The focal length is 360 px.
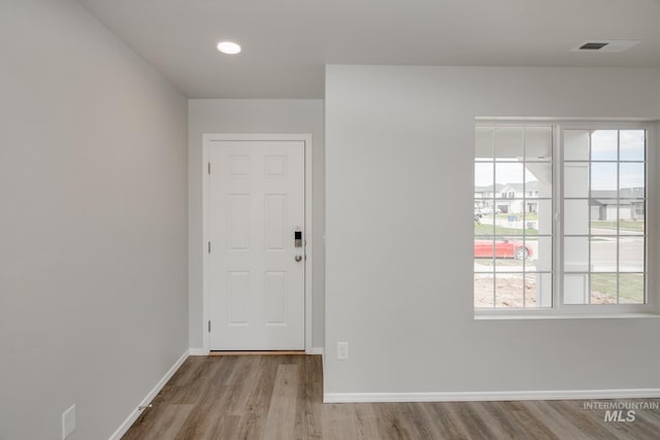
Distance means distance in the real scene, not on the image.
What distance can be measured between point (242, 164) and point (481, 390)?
278 cm

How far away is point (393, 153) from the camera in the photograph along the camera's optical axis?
261cm

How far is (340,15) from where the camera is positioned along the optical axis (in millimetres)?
1921

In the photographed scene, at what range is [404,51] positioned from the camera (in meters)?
2.36

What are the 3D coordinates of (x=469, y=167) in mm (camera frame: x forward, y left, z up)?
(2633, -1027, 387)

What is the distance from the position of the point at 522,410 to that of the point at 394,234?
1502mm

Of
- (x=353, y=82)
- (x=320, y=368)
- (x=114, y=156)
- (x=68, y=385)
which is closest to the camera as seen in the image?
(x=68, y=385)

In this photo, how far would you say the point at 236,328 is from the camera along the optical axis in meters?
3.48

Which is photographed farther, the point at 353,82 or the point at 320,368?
the point at 320,368

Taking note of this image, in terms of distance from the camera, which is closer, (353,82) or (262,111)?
(353,82)

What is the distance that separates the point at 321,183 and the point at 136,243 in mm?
1709

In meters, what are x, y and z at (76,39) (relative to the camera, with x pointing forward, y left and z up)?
(1.79, 1.27, 0.90)

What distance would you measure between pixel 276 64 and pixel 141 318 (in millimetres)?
2029

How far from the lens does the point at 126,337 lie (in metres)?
2.28

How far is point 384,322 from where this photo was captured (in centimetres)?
262

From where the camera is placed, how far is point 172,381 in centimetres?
290

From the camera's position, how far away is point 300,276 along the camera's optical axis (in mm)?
3506

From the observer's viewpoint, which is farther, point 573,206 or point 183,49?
point 573,206

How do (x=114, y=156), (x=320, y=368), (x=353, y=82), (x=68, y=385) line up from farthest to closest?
(x=320, y=368) → (x=353, y=82) → (x=114, y=156) → (x=68, y=385)

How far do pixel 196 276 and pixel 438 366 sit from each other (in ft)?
7.58

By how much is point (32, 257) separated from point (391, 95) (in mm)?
2286

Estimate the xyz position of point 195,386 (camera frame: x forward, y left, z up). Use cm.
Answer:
(281, 106, -131)

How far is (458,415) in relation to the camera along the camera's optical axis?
243 centimetres
